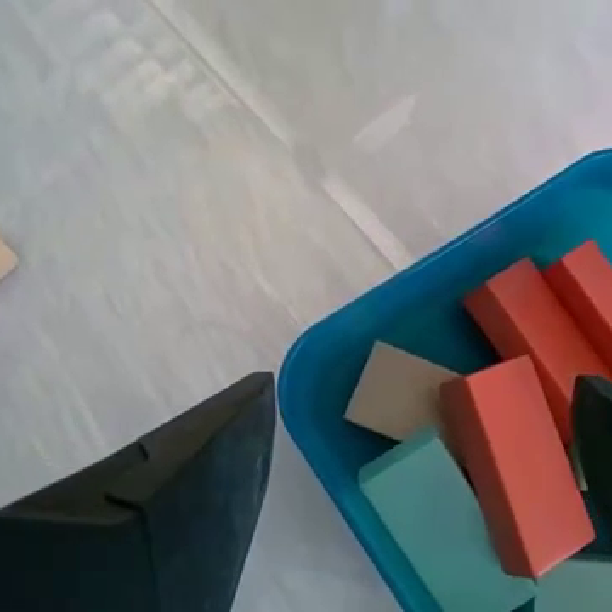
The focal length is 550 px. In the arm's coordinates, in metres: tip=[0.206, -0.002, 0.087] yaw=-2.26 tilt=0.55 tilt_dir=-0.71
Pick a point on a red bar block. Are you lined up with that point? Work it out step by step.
Red bar block: pixel (493, 413)
Going straight down, the gripper lands at: (405, 405)
Error right in the image ≈ 0.025 m
Error up in the image ≈ -0.003 m
Image right, in the arm's axes = (cos(yaw), sin(yaw)) = (cos(-2.26), sin(-2.26)) = (-0.636, -0.772)
Image up, in the arm's axes = (-sin(yaw), cos(yaw)) = (0.772, -0.636)
Move = error right · image right + error up · image up = 0.025 · (-0.636, -0.772) + (-0.003) · (0.772, -0.636) = (-0.018, -0.017) m
Goal = tip + move = (0.206, -0.002) + (-0.018, -0.017) = (0.188, -0.019) m
Distance to move = √((-0.018)² + (-0.017)²) = 0.025 m
Lined up (within 0.02 m)? 0.025 ≥ 0.02, so no
